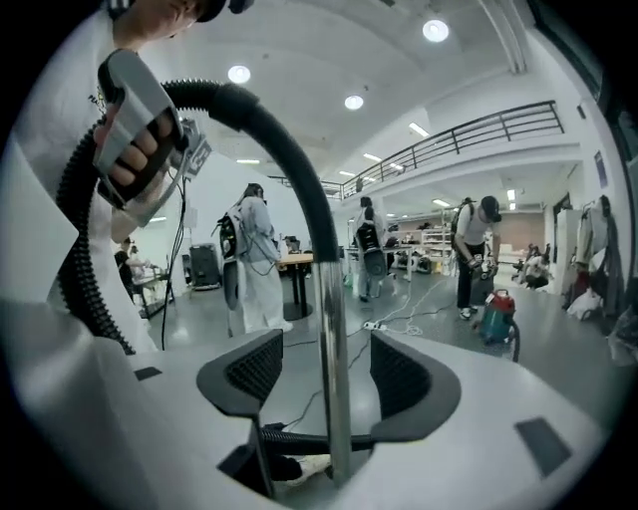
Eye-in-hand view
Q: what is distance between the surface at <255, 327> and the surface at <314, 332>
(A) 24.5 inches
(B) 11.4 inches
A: A
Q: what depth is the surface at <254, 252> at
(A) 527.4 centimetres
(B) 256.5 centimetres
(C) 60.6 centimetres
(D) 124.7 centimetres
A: D
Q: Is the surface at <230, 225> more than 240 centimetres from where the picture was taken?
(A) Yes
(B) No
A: B
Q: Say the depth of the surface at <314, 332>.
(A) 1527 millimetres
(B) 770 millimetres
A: A
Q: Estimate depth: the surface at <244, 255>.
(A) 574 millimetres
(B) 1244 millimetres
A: B
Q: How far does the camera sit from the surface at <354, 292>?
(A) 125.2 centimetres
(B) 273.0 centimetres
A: B
